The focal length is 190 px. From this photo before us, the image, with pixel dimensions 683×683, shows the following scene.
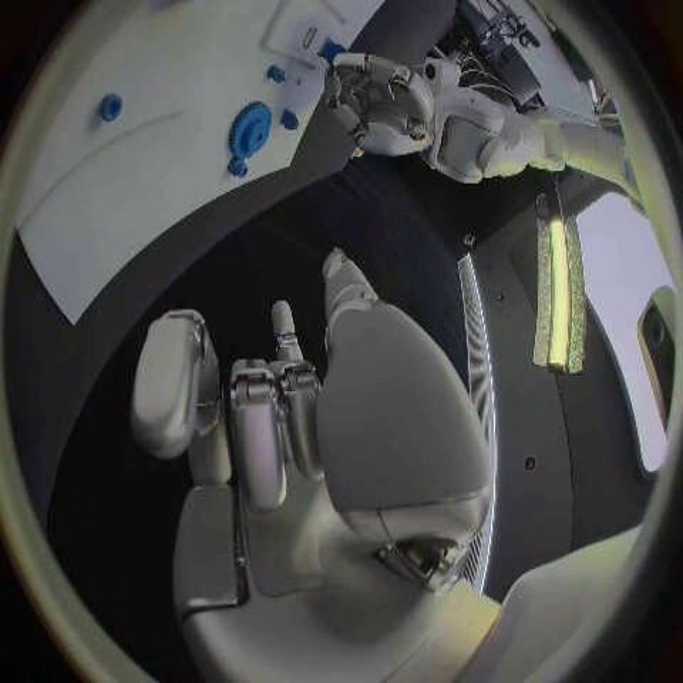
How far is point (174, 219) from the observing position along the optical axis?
0.160 meters

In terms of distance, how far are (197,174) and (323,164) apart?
1.447ft

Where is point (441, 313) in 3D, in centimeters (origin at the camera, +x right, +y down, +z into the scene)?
(97.0, -20.3, 160.2)

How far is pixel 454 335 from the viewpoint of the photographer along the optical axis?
1634 mm

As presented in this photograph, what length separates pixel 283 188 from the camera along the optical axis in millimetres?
390

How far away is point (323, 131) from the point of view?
1.069 feet

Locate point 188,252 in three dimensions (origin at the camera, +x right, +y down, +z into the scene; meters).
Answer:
(-0.225, -0.109, 0.232)

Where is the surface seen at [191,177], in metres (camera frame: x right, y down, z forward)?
(-0.156, -0.142, 0.144)

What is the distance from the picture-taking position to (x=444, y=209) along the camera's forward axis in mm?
2378

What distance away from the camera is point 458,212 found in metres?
2.314

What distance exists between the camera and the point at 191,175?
0.142 metres

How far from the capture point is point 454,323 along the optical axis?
67.79 inches

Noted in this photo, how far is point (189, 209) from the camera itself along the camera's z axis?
17.5 cm
